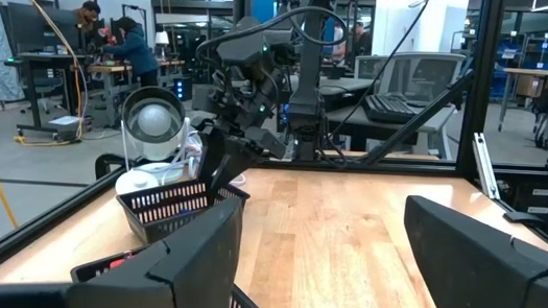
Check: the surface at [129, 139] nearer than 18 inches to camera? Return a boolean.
false
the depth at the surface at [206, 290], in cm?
The camera is 7.6 centimetres from the surface at [206, 290].
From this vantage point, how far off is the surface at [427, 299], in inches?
Around 14.3 inches.
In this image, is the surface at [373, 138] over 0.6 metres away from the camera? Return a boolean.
true
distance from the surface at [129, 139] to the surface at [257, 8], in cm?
It comes to 70.3 centimetres.
